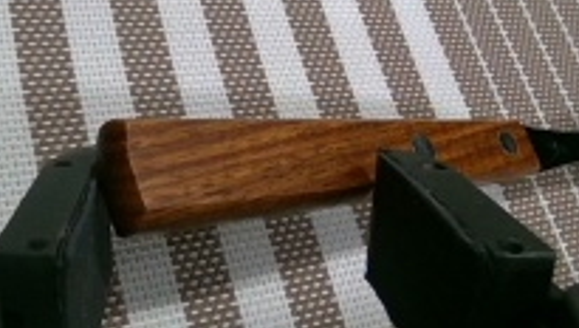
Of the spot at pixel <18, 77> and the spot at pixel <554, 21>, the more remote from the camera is the spot at pixel <554, 21>.
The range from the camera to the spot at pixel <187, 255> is 126 mm.
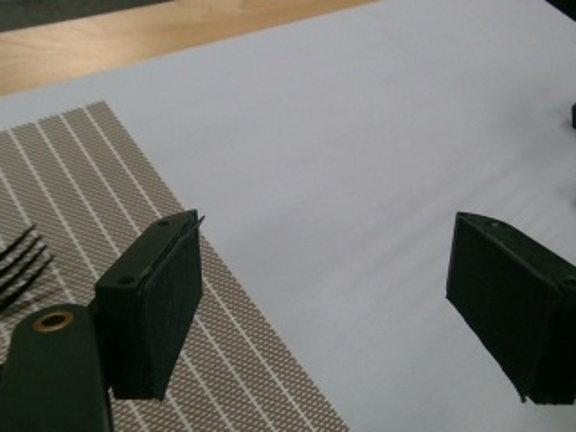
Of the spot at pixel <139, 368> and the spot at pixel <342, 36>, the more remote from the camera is the spot at pixel <342, 36>.
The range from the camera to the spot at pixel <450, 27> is 364 mm.
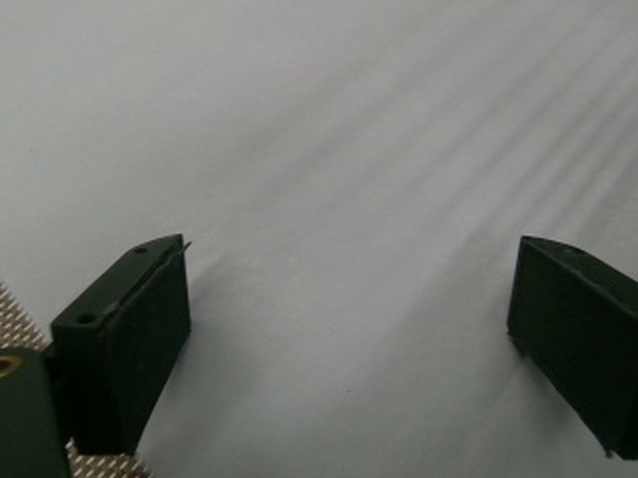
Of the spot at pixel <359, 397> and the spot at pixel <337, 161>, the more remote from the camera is the spot at pixel <337, 161>.
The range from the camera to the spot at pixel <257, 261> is 113 mm.
